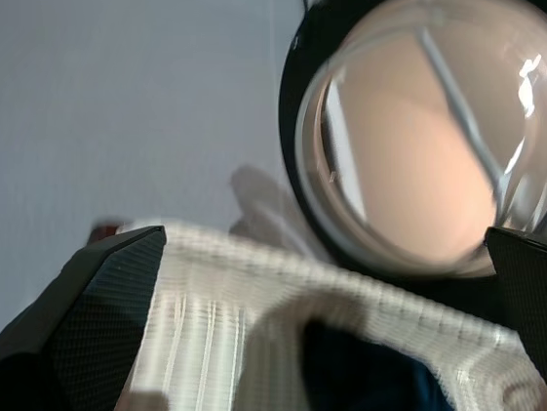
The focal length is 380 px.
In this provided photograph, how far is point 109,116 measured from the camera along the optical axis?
0.790 meters

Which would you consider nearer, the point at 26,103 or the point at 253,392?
the point at 253,392

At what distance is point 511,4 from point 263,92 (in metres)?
0.785

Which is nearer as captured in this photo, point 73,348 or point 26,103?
point 73,348

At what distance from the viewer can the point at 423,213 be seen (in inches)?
13.93

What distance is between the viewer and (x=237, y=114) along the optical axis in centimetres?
93.3

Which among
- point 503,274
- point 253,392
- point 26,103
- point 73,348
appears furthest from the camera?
point 26,103

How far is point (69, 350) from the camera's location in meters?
0.066

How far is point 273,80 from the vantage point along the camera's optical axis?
1.078 metres

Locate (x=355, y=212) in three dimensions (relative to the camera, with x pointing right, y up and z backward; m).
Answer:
(0.082, -0.007, -0.384)

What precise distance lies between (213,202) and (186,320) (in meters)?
0.492

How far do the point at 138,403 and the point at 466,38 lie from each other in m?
0.362

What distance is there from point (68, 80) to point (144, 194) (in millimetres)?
329

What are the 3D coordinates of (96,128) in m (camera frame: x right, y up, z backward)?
(-0.351, 0.153, -0.761)

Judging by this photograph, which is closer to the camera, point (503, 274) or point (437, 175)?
point (503, 274)

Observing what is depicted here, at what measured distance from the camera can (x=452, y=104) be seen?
32.7 cm

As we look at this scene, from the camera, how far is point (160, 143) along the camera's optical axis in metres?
0.794

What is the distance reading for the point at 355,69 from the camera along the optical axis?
0.367 m

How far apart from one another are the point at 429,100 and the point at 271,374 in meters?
0.268

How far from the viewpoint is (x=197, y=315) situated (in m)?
0.274

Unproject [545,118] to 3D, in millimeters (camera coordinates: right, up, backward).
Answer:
(212, 68, -289)

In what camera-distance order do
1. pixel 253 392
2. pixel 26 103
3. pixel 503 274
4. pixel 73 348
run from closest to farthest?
1. pixel 73 348
2. pixel 503 274
3. pixel 253 392
4. pixel 26 103

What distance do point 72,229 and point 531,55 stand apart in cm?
64.3
